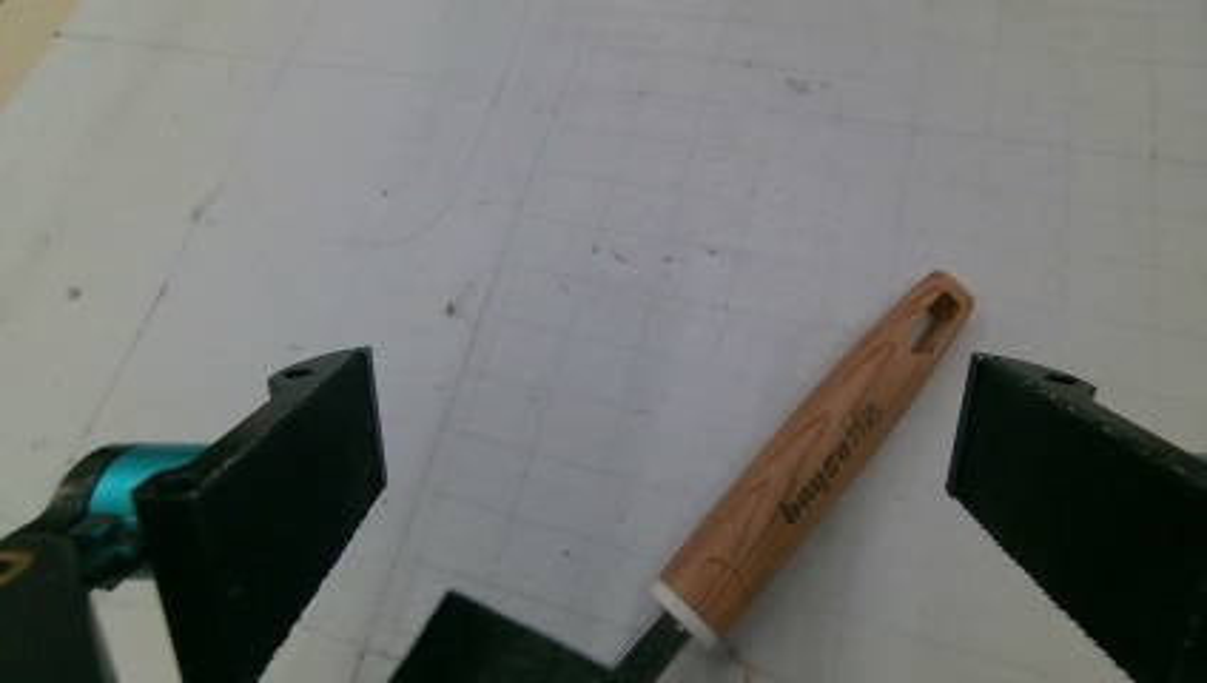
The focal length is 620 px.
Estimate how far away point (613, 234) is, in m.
0.210
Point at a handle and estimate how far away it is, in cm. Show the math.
Position in the image: (818, 470)
Endpoints: (783, 424), (852, 480)
Size in the image = sqrt((852 - 783)^2 + (480 - 424)^2) = 89 px
Real size: about 2.2 cm
Distance from the camera = focal length * real size / size in the image = 620 * 2.2 / 89 = 15.3 cm
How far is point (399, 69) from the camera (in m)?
0.252
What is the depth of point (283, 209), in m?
0.234
